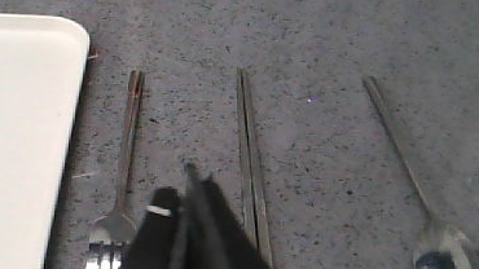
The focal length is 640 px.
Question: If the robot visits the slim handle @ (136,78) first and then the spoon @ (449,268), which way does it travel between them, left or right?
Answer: Right

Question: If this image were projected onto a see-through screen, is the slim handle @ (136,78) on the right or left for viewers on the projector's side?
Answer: Left

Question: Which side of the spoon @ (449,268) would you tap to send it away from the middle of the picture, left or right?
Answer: Left

